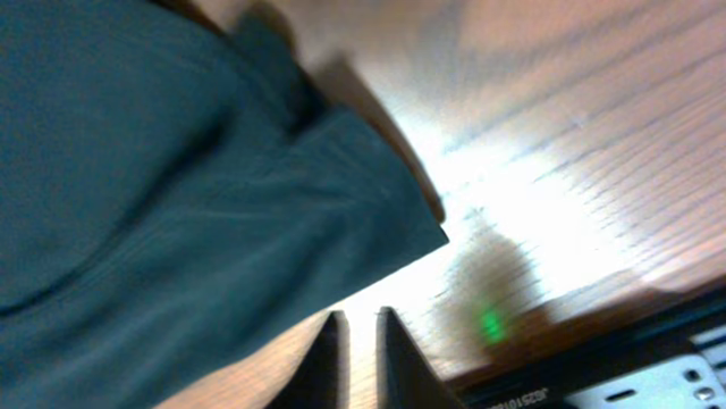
Measured against the claw, the dark fabric at 212,203 lies left.
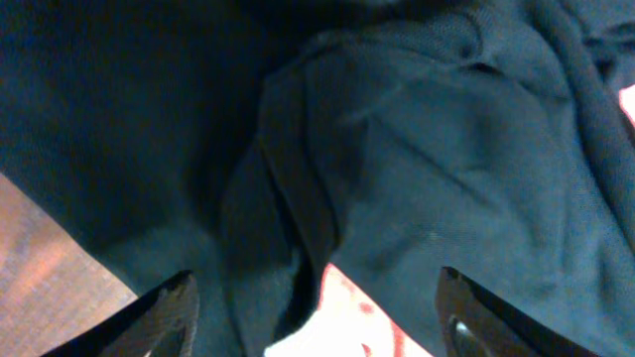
Measured against the claw, the black cloth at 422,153 lies right.
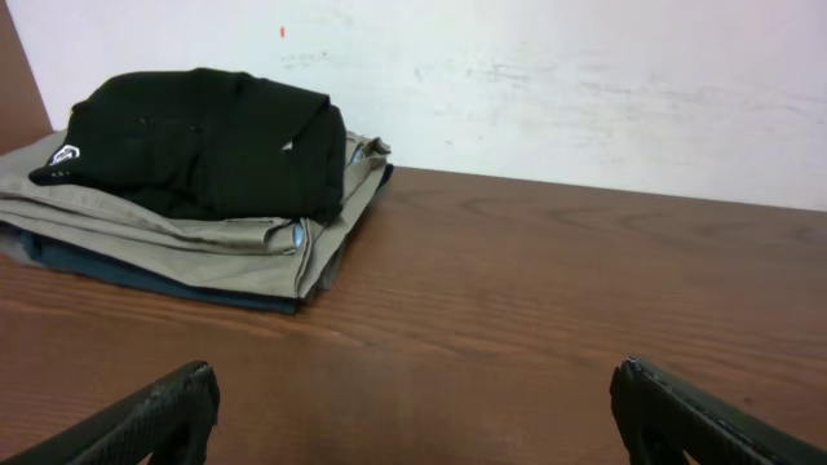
Measured against the claw, the dark fabric at 56,253 lies left.
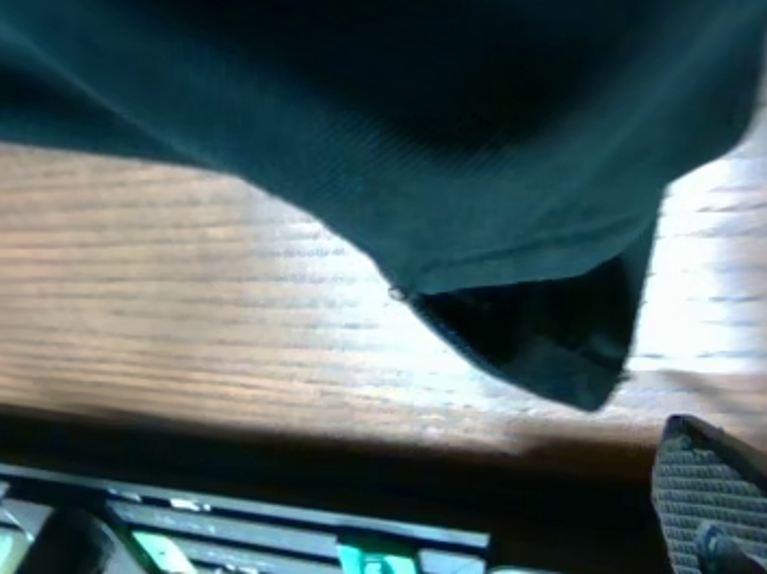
Measured against the claw, the dark fabric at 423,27 lies right.
